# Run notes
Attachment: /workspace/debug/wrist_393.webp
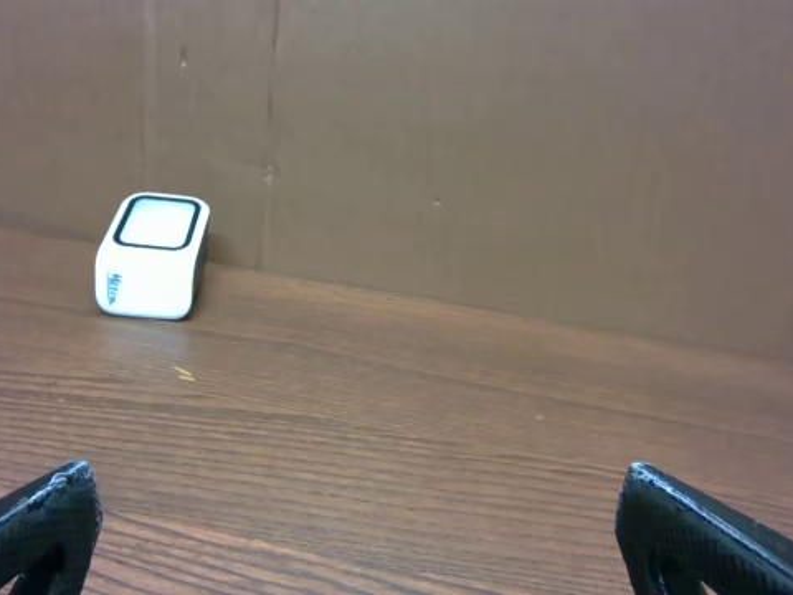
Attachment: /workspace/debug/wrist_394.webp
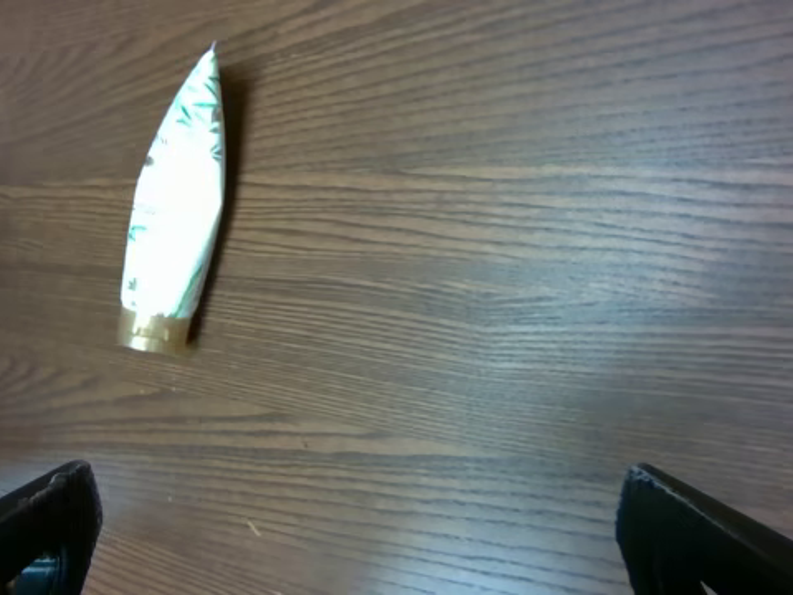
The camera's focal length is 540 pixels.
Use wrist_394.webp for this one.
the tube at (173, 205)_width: 65 mm
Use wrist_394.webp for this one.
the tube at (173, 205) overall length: 203 mm
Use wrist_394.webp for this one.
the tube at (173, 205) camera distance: 363 mm
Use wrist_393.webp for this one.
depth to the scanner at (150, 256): 497 mm
